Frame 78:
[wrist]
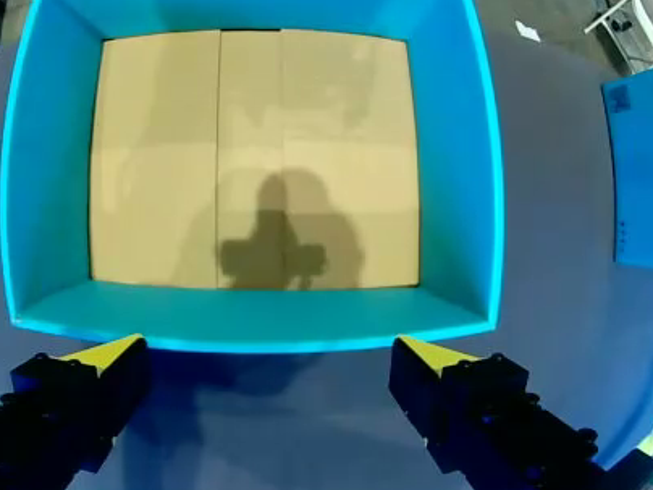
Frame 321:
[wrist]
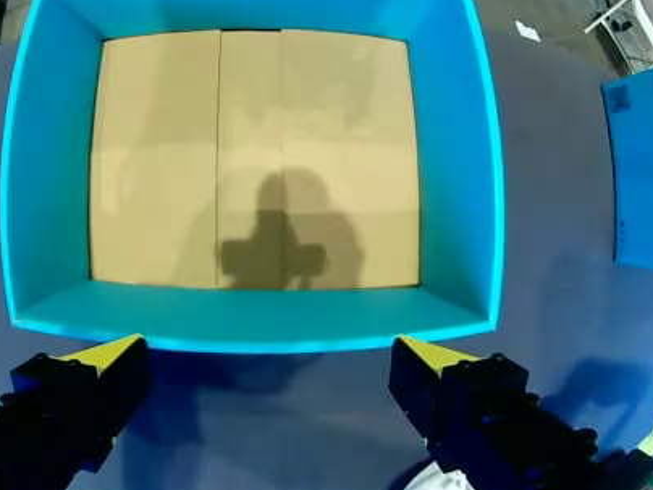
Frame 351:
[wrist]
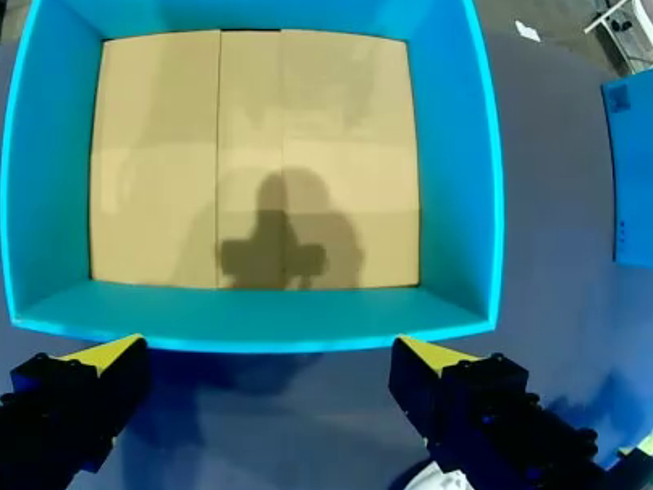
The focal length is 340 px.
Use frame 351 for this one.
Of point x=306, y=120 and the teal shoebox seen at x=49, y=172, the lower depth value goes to the teal shoebox seen at x=49, y=172.
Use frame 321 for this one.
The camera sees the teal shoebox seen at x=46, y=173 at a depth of 8.6 inches.
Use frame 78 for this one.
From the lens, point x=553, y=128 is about 15.4 inches away.
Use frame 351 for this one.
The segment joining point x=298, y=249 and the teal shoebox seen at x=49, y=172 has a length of 9.9 inches.
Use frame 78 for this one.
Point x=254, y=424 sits 14.1 inches from the camera.
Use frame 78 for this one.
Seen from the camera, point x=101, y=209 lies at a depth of 11.9 inches.
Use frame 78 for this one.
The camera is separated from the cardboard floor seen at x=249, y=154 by 12.8 inches.
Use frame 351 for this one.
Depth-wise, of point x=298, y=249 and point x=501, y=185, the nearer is point x=501, y=185.
